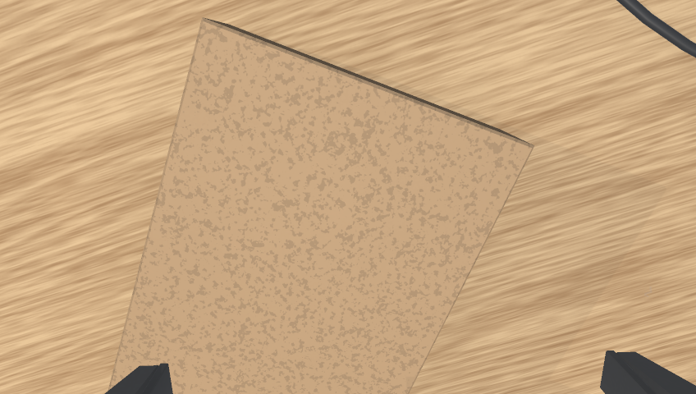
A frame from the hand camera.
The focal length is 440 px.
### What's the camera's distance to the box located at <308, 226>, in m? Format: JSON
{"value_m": 0.129}

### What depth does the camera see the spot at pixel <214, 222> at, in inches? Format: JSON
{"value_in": 5.1}

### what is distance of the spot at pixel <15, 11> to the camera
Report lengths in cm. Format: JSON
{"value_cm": 13.8}

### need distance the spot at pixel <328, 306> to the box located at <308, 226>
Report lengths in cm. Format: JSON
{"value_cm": 2.8}

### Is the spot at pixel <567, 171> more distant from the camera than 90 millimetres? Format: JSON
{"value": true}

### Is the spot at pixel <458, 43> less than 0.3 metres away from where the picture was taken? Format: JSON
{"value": true}

